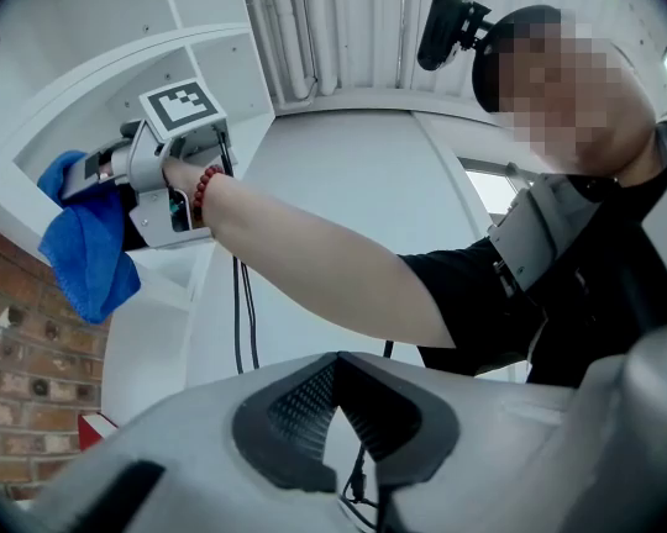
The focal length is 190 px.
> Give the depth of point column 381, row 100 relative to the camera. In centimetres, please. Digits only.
105.3
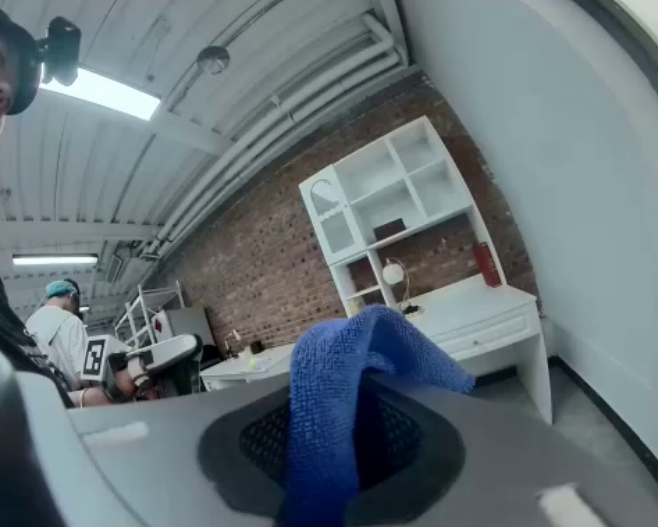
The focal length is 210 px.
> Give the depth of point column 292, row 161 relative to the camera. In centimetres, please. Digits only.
194.4
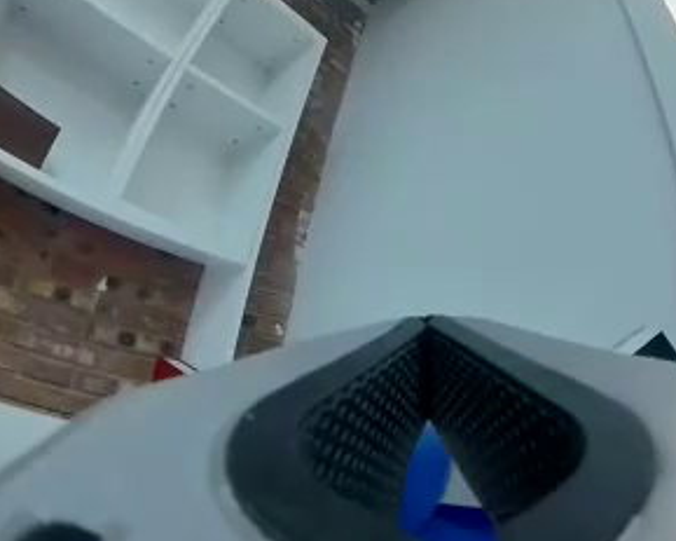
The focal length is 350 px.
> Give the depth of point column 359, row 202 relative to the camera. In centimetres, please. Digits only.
107.3
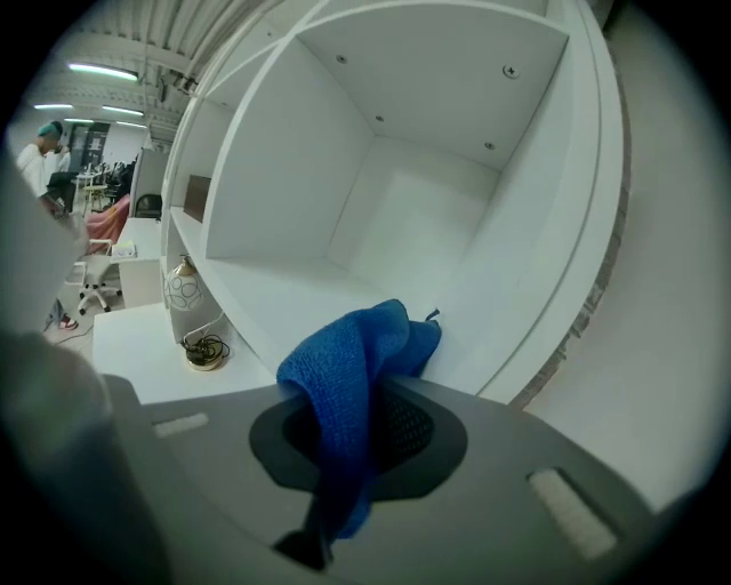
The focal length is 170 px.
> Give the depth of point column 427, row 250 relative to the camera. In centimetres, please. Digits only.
28.4
